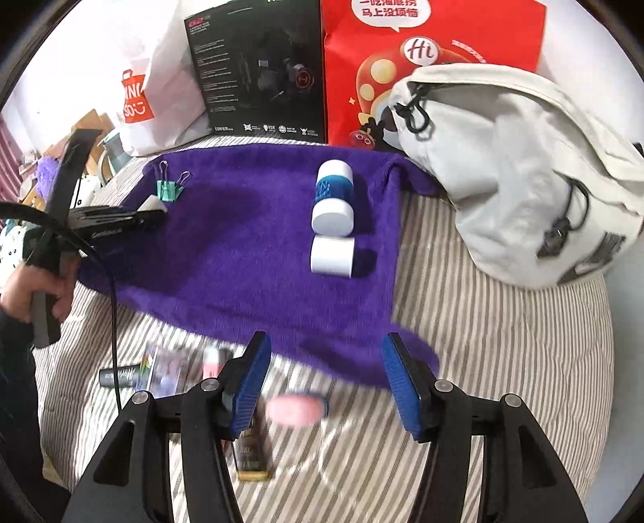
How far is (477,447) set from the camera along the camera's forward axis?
0.128 meters

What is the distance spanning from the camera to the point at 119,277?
0.207m

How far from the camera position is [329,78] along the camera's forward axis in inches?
8.70

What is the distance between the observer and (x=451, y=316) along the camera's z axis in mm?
185

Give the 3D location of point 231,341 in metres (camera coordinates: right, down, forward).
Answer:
(-0.071, 0.050, 0.170)

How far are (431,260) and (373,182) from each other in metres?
0.100

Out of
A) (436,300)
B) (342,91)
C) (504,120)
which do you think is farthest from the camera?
(342,91)

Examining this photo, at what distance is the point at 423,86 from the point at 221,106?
0.310 metres

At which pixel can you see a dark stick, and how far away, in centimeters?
(251, 454), 13.0 centimeters

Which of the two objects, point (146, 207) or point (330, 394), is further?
point (146, 207)

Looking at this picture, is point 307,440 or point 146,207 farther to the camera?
point 146,207

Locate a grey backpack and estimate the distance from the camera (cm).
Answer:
[515,169], 12.0 cm

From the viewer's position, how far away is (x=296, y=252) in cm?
21.7

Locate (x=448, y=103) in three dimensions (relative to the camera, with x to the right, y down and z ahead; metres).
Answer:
(0.095, -0.133, 0.142)

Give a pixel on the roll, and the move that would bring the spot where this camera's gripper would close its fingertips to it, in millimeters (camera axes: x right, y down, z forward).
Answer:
(332, 255), offset (3, -50, 54)

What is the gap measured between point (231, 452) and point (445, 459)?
159mm

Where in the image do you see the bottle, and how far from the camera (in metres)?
(333, 201), 0.198 metres

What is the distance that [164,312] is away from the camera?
0.163m

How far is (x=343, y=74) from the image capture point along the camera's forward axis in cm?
20.7

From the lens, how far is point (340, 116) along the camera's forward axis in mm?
257

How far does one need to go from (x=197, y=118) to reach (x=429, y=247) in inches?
16.30
